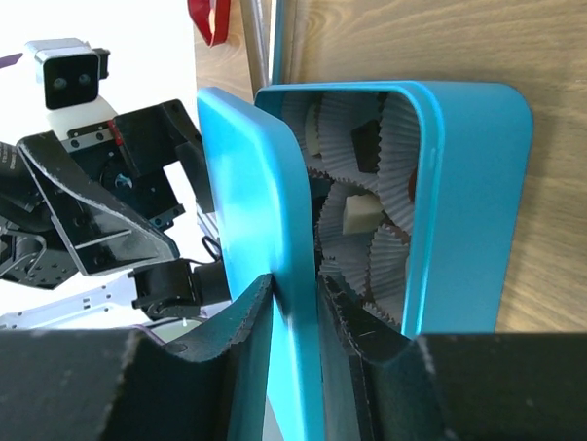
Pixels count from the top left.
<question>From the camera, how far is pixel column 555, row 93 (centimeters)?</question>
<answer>roughly 14.6 centimeters</answer>
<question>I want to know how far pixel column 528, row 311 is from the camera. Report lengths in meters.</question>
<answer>roughly 0.174 meters</answer>
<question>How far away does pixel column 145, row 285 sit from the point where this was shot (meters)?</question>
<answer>roughly 0.485 meters</answer>
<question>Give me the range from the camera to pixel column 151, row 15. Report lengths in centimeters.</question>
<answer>roughly 69.2 centimeters</answer>
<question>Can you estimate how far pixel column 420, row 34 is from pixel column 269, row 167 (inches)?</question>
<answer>roughly 5.2 inches</answer>
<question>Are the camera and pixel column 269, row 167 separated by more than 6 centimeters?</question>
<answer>yes</answer>
